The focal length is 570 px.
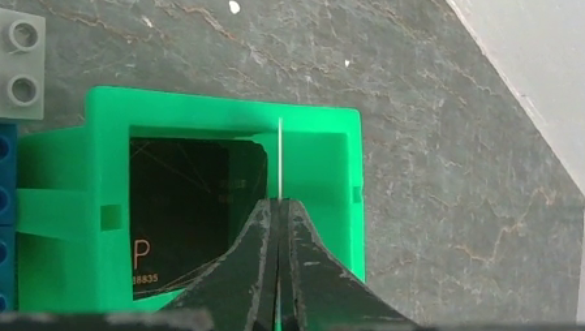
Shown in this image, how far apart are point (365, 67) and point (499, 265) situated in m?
0.267

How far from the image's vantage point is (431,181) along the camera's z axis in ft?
1.444

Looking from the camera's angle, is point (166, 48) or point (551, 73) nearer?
point (166, 48)

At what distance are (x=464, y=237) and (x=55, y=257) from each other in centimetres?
38.0

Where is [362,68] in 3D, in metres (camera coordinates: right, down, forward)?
(0.047, -0.065, 0.374)

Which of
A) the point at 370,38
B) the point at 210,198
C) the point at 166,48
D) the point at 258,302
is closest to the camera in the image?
the point at 258,302

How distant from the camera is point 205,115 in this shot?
0.574 feet

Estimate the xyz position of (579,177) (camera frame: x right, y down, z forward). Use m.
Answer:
(0.365, 0.015, 0.720)

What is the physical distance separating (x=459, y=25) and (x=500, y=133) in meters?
0.124

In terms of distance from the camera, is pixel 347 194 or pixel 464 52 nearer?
pixel 347 194

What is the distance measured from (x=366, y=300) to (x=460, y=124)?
42.2 centimetres

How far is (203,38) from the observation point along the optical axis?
0.275 metres

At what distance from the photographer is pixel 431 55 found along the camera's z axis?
44.7 cm

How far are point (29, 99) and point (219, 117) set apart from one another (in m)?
0.056

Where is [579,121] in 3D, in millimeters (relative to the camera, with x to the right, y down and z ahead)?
(305, -47, 599)

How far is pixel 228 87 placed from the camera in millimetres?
286

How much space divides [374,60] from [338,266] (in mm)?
303

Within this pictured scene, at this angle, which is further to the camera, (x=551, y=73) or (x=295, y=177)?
(x=551, y=73)

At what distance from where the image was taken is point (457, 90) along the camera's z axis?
47.8cm

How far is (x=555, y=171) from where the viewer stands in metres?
0.664

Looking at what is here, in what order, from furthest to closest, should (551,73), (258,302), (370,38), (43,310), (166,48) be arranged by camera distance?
(551,73) > (370,38) > (166,48) > (43,310) > (258,302)

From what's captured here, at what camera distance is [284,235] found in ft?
0.390

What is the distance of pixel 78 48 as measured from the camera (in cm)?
22.7
